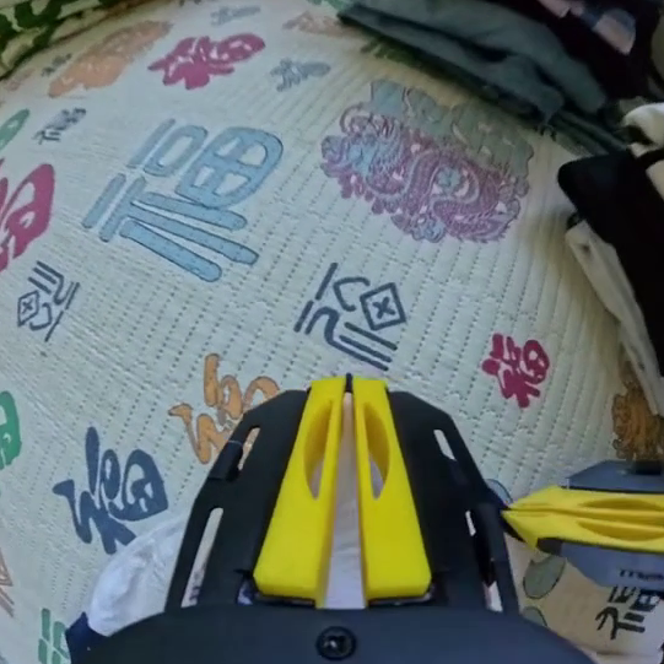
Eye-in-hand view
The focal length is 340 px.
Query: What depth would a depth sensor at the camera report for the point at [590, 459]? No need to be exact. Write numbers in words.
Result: Two hundred sixty-eight millimetres.
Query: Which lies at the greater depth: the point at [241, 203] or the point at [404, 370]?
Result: The point at [241, 203].
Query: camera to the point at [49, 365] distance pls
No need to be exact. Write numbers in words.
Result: Two hundred ninety-six millimetres.
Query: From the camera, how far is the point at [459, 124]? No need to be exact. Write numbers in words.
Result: Three hundred eighty-five millimetres.
